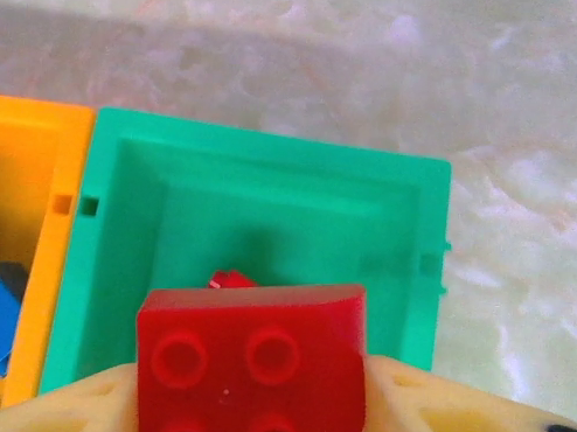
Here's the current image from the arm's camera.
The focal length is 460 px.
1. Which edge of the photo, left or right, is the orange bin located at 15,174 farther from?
right
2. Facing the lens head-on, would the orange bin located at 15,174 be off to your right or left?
right
